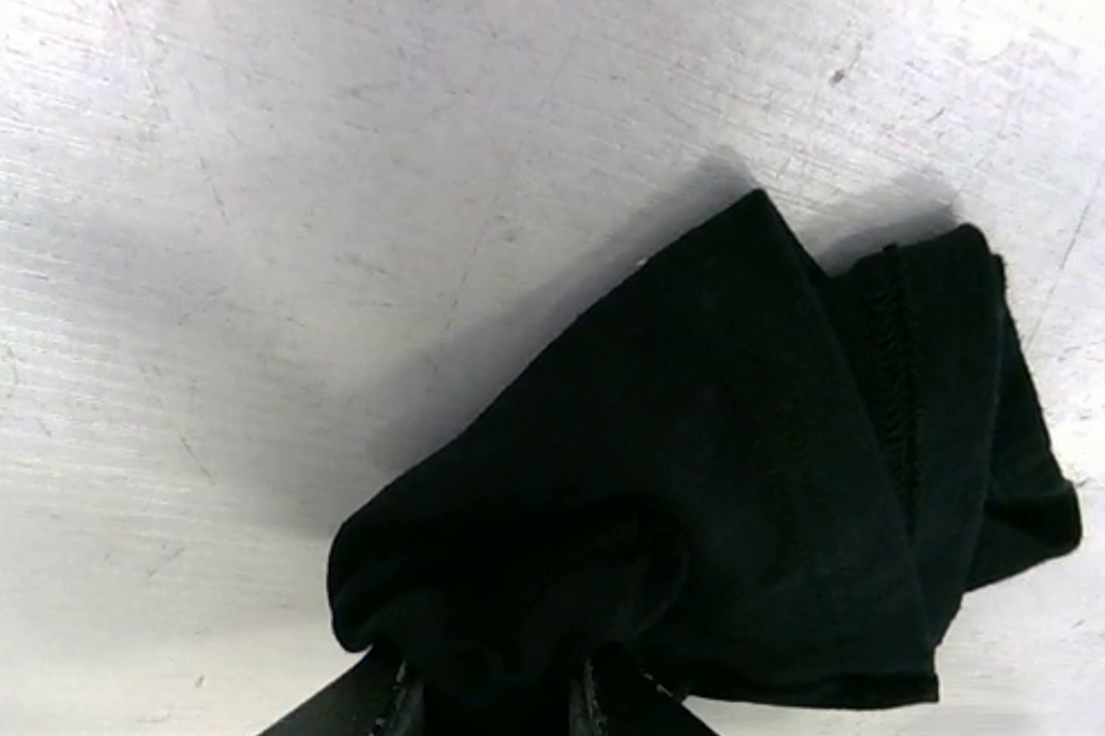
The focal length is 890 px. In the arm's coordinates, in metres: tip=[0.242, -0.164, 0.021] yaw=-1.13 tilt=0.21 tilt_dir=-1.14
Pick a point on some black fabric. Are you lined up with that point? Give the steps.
Black fabric: at (759, 471)
Where the gripper would land: (505, 548)
Gap right in the picture: about 0.036 m
Gap up in the picture: about 0.030 m
Picture right, in the arm's axes = (cos(yaw), sin(yaw)) = (cos(-1.13), sin(-1.13)) = (0.427, -0.904)
Picture up, in the arm's axes = (-sin(yaw), cos(yaw)) = (0.904, 0.427)
Move = gap right * picture right + gap up * picture up = 0.036 * (0.427, -0.904) + 0.030 * (0.904, 0.427) = (0.042, -0.020) m
Target = tip + move = (0.242, -0.164) + (0.042, -0.020) = (0.284, -0.184) m
Distance to move = sqrt(0.042^2 + (-0.020)^2) = 0.047 m
Lined up (within 0.02 m)? 0.047 >= 0.02, so no
